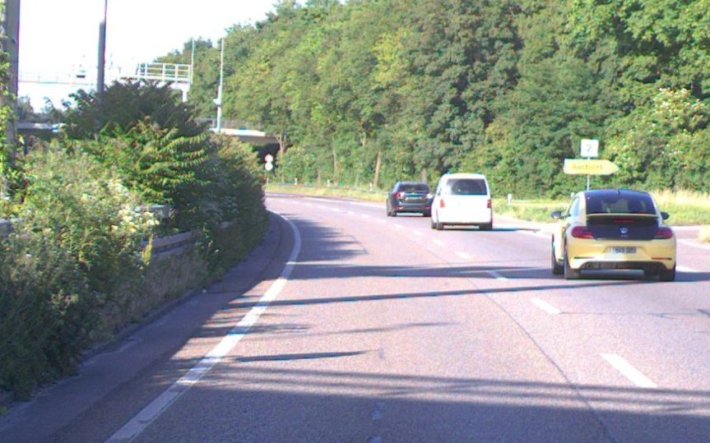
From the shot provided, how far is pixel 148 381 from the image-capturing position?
20.7 meters

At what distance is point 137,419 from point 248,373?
168 inches

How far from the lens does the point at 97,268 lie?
863 inches

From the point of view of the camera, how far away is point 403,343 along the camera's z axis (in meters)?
25.9

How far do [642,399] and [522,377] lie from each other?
6.26ft

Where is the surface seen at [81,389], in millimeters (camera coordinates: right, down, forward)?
(-1900, 1162, 19662)

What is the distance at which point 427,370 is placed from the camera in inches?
874

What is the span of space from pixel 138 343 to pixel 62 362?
439 centimetres

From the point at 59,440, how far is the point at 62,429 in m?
0.74

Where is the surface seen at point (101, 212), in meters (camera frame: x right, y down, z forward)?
(-2.32, -0.08, 25.96)

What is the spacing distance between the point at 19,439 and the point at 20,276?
3.29 m

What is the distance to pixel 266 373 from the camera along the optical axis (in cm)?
2171

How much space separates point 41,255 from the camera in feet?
63.9

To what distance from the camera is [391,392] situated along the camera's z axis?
19.9 metres

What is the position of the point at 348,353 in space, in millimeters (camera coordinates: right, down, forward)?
(-53, 1126, 24314)

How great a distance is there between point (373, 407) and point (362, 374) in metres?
3.21

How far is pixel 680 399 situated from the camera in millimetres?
19658

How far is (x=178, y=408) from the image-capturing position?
18203mm
